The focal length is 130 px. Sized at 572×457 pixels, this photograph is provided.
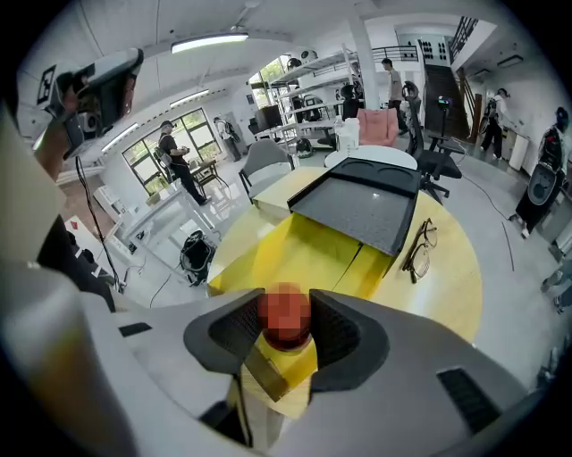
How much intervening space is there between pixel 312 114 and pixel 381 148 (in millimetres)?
3976

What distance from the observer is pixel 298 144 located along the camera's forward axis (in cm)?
271.6

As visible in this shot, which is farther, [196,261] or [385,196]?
[196,261]

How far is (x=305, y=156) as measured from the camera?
9.059 feet

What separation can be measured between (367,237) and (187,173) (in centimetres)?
283.9

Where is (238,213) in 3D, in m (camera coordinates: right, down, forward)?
(-0.761, -0.175, 2.036)

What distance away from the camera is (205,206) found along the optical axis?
8.549 ft

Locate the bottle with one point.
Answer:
(284, 323)

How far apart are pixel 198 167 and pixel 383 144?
3.272 m

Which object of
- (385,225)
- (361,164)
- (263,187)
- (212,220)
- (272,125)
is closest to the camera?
(385,225)

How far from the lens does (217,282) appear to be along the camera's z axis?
21.3 cm

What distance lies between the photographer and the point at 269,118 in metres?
2.429

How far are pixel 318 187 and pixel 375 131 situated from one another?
2318 mm

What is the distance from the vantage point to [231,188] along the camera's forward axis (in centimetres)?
285.7

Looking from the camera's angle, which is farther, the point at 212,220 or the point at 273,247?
the point at 212,220

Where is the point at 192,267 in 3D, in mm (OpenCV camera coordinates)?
(-1062, 478, 1308)

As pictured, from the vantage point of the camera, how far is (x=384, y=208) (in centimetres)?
20.0

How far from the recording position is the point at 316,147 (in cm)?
288.6
